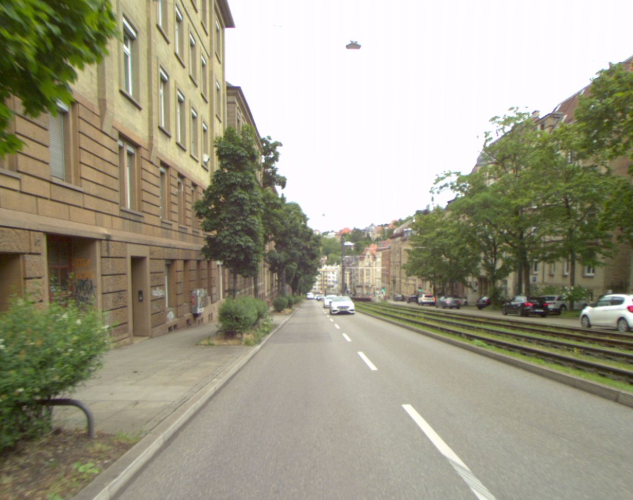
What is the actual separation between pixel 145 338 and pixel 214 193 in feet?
16.5

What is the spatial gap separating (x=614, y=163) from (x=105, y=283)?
3919 cm

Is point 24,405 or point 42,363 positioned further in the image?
point 42,363

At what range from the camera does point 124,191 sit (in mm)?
13822

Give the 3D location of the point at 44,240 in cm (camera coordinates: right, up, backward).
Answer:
(-522, 15, -892)

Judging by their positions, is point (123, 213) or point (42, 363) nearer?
point (42, 363)

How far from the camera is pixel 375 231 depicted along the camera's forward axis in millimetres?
42275

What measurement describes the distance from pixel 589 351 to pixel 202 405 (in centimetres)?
917

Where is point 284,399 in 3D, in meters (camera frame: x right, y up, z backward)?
(-0.53, -2.40, -7.25)

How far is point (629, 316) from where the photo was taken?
658 inches

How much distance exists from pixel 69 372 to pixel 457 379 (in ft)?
20.7

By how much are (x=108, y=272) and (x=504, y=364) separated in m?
9.51

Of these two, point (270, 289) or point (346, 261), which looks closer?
point (270, 289)

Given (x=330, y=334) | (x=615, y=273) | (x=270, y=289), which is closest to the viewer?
(x=330, y=334)

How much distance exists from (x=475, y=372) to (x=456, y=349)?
10.4ft

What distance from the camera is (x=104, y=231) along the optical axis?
467 inches

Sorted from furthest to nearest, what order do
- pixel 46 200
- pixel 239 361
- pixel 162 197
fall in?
pixel 162 197
pixel 239 361
pixel 46 200

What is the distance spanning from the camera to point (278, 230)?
60.9 ft

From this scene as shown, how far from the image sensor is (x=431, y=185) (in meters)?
39.8

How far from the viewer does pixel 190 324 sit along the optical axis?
1947cm

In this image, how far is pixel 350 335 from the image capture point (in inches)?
627

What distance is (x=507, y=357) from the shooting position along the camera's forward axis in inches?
376

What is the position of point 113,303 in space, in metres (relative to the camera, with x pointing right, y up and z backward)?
(-5.27, -1.40, -11.93)
